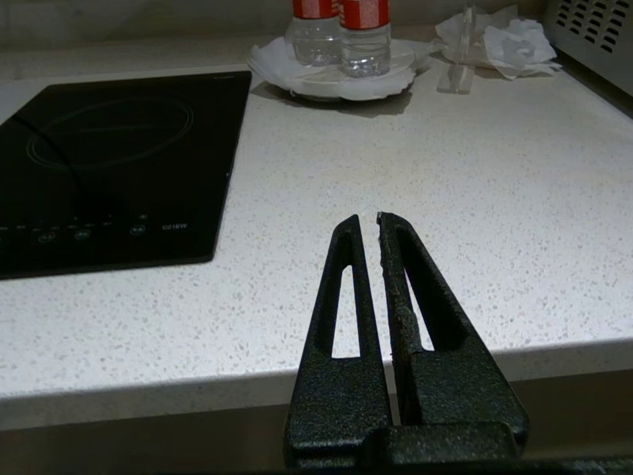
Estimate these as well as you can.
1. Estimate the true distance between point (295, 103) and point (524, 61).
339 mm
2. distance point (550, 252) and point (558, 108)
287 mm
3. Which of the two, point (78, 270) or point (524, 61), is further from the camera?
Point (524, 61)
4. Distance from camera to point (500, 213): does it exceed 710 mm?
No
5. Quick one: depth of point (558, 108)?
517 mm
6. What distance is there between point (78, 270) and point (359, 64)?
404 mm
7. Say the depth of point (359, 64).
550 mm
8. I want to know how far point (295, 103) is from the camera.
578 mm
